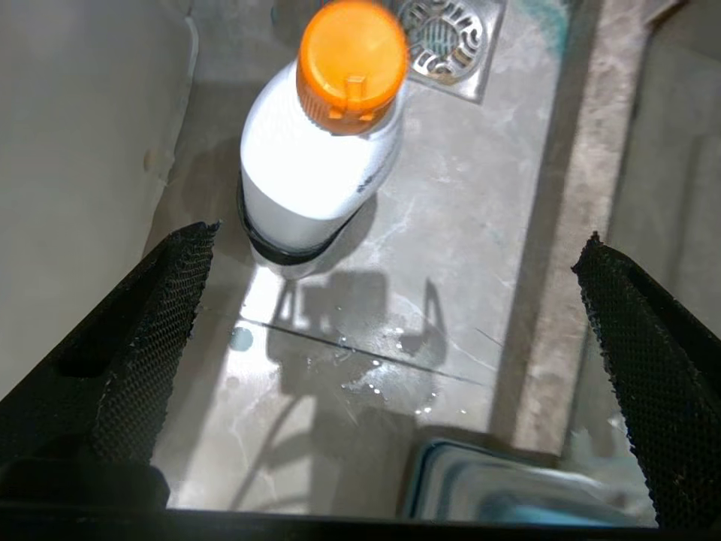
Relative to the camera, the surface at (411, 225) sits at a depth of 16.2 inches.
A straight line from the surface at (511, 484) to the floor drain near (446, 37) would be 14.6 inches long.
The floor drain near (446, 37) lies at roughly 17.2 inches from the camera.
Relative to the camera, the surface at (564, 166) sits at a depth of 15.3 inches.
The surface at (245, 395) lies at roughly 14.7 inches from the camera.
The distance from the camera to the surface at (541, 121) is 17.2 inches.
A straight line from the surface at (493, 499) to the surface at (541, 121) would be 12.8 inches long.
